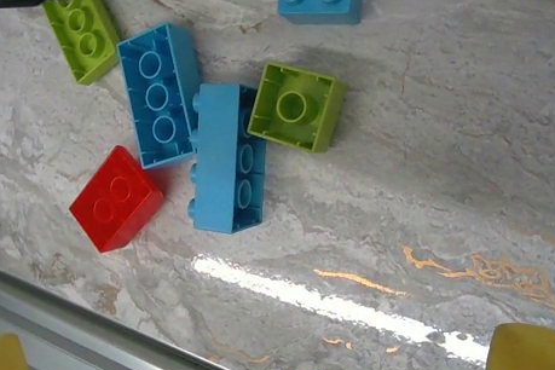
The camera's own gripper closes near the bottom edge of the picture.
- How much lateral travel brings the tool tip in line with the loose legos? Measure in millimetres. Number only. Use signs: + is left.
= 11
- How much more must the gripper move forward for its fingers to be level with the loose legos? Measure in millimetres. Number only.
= 113
